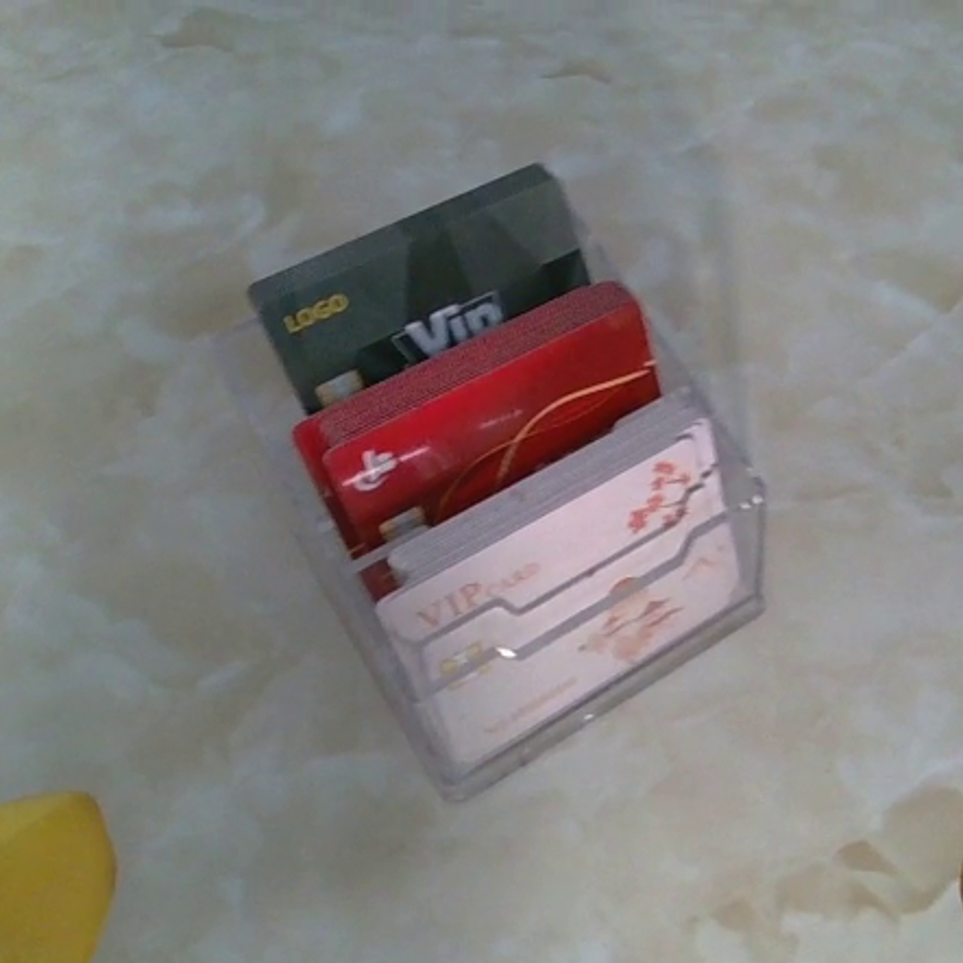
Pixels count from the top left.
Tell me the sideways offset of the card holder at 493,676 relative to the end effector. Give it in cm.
1.0 centimeters to the left, roughly.
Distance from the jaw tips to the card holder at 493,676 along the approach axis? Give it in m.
0.103 meters along the approach axis.
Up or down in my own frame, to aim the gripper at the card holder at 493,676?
Move the gripper down.
